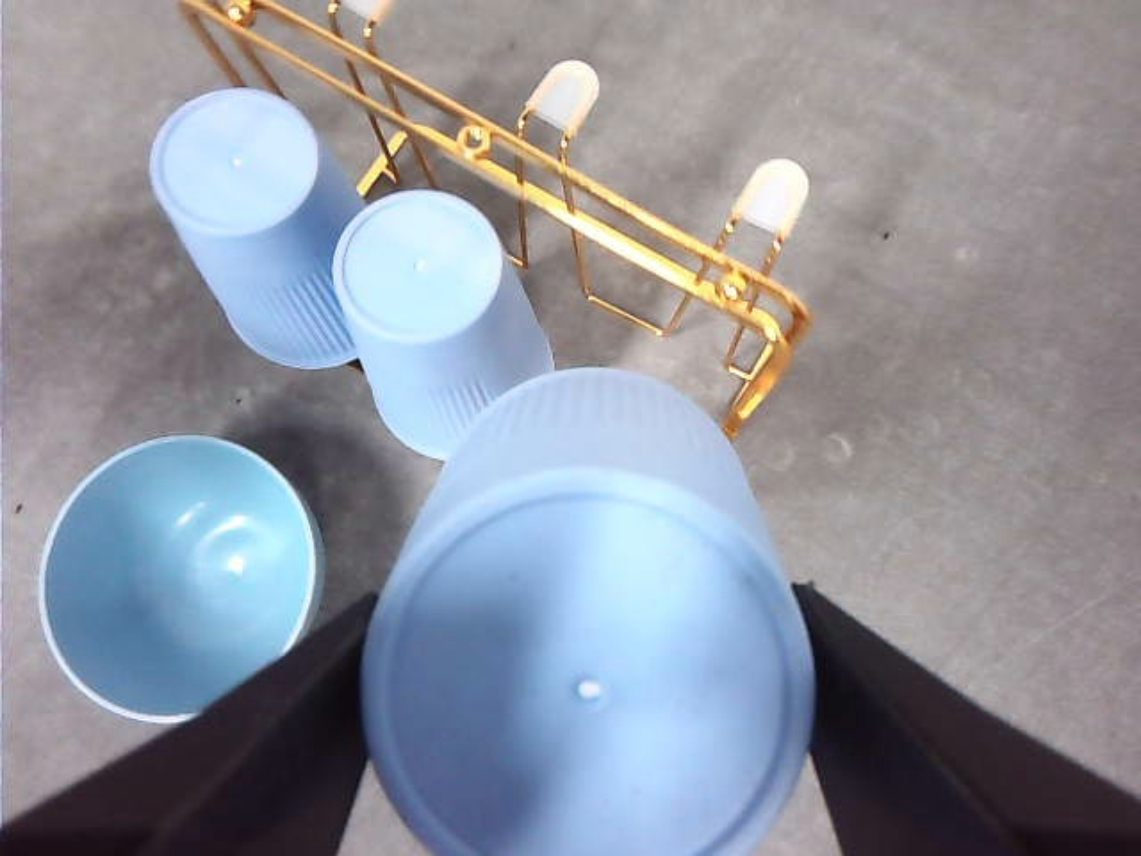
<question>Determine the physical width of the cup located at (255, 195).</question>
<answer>Side to side, the width of the cup located at (255, 195) is about 0.067 m.</answer>
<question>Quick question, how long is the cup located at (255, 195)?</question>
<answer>The longest visible dimension of the cup located at (255, 195) is 0.117 m.</answer>
